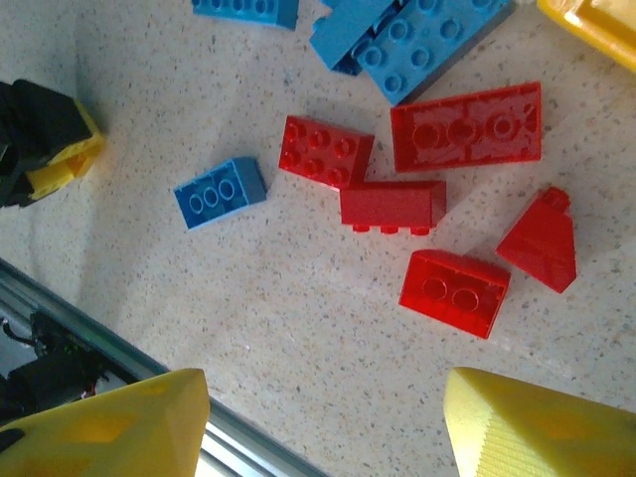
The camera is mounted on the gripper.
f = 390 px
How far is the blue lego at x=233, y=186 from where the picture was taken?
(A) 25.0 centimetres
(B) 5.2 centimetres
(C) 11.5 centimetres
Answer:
A
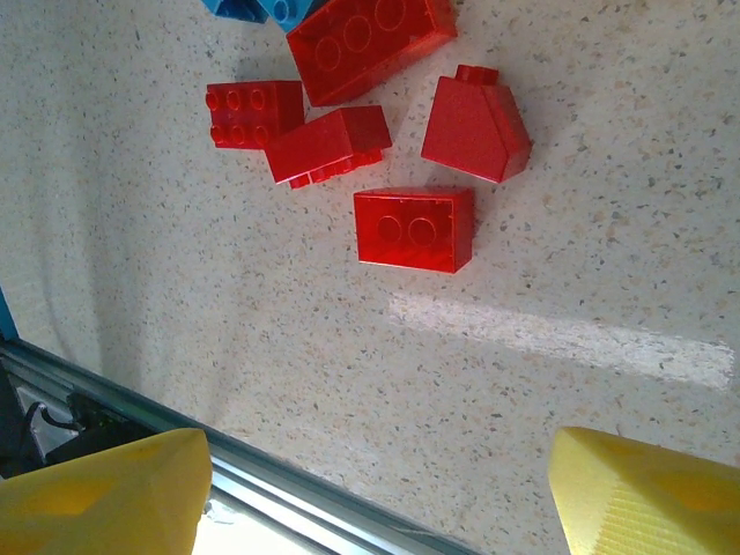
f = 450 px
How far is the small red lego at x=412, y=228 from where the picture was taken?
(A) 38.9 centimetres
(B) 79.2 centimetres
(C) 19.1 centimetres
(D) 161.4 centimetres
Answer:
C
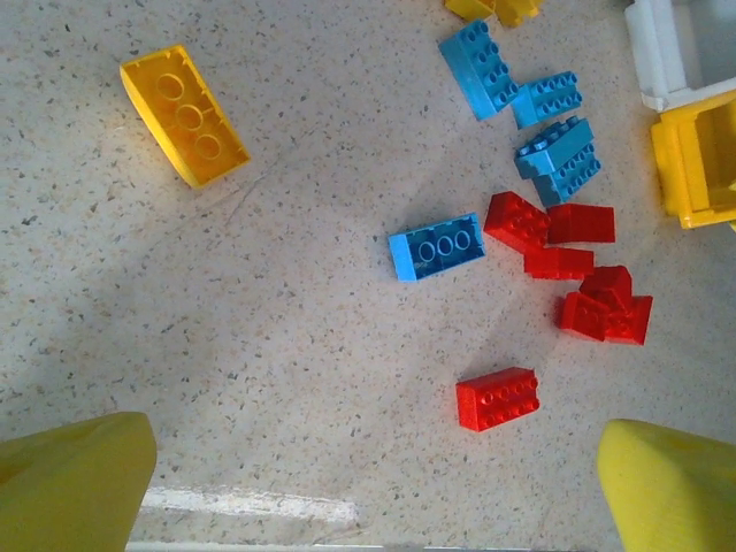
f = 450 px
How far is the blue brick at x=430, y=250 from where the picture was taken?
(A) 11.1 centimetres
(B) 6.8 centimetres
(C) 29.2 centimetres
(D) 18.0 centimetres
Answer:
C
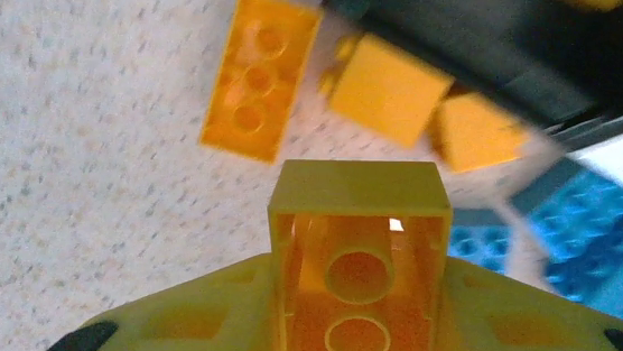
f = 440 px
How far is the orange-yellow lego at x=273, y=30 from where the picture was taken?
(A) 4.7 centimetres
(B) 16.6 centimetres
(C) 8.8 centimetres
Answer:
B
